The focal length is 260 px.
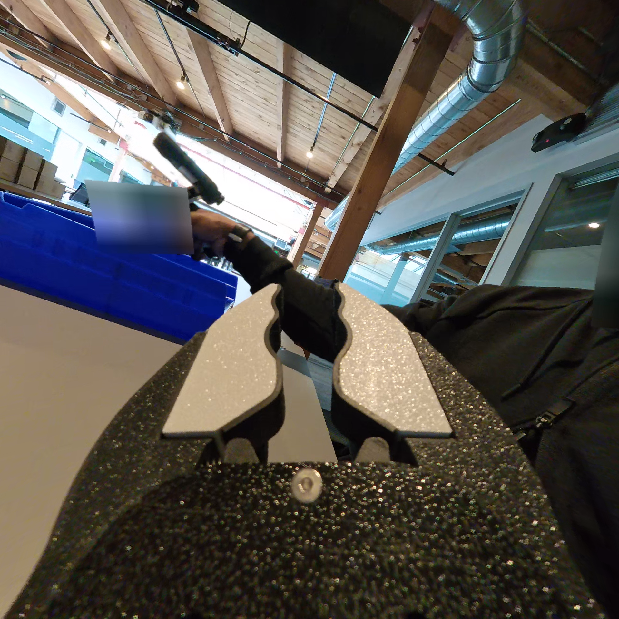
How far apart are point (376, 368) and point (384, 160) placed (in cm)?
199.2

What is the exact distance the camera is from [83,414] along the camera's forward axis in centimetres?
18.4

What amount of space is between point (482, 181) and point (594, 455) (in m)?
3.36

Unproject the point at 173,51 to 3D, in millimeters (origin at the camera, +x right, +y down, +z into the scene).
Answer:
(-2019, -3835, 3859)

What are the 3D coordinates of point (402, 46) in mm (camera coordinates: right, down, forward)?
(655, -1858, 1836)

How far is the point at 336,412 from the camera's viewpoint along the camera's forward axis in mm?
77

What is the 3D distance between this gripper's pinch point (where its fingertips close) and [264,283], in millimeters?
315

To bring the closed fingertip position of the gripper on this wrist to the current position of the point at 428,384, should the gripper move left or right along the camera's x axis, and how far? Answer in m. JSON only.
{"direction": "right", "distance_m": 0.035}

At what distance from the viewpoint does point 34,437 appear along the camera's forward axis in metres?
0.15

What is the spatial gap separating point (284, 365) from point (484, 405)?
411 mm

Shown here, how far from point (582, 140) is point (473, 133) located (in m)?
1.55

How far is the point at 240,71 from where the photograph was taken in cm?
376.7

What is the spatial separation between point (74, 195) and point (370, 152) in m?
4.76

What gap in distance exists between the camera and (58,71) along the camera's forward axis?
4.63 metres

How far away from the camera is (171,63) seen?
13.734 ft

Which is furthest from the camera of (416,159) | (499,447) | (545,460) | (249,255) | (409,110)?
(416,159)

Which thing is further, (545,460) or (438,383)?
(545,460)

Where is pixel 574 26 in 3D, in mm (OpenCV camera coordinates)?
(1774, -1897, 1740)

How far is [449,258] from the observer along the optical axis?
4.56m

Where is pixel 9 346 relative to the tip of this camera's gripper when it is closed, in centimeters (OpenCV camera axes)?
(-25.1, 4.0, 7.3)

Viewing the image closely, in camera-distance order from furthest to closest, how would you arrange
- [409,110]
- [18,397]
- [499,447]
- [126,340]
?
[409,110]
[126,340]
[18,397]
[499,447]

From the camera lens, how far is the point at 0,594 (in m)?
0.09

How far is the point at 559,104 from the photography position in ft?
6.30

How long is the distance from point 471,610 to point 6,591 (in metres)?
0.16

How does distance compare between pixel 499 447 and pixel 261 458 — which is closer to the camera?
pixel 499 447

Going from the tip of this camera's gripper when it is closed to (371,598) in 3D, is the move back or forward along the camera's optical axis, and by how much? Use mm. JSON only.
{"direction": "back", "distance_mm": 106}

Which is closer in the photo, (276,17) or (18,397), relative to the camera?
(18,397)
